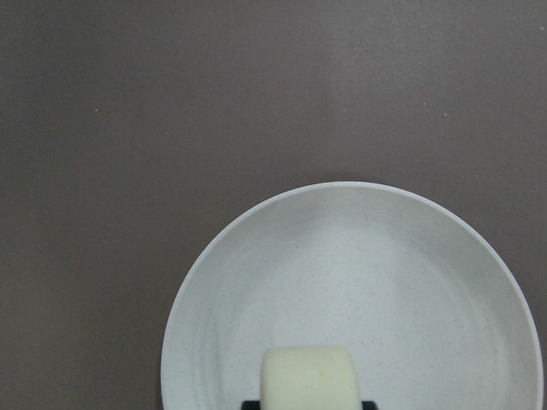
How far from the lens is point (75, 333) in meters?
0.244

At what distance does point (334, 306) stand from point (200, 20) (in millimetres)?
206

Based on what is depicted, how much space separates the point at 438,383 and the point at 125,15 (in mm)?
306

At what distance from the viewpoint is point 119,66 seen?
0.873 ft

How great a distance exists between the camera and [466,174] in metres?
0.250

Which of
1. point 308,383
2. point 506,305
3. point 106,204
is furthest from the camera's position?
point 106,204

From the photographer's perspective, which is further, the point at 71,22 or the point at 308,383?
the point at 71,22

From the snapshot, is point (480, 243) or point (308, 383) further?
point (480, 243)

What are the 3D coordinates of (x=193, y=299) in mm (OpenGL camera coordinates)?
(-45, -53, -226)

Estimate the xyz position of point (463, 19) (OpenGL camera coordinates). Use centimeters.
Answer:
(12.5, 12.3, -26.3)

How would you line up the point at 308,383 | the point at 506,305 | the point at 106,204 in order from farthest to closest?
the point at 106,204 > the point at 506,305 > the point at 308,383

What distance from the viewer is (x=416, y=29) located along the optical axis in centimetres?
26.3

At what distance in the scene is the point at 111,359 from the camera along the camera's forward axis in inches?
9.49

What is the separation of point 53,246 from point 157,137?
9.4cm

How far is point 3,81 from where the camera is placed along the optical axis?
0.878 feet

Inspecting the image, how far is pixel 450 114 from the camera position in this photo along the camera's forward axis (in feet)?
0.836

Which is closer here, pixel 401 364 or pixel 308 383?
pixel 308 383

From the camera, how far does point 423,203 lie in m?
0.226

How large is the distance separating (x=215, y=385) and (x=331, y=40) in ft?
0.746

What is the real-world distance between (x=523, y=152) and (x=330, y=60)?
0.135 metres

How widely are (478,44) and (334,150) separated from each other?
0.118 metres

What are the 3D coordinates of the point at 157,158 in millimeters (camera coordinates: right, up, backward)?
(-75, 30, -257)

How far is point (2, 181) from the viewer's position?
10.16 inches
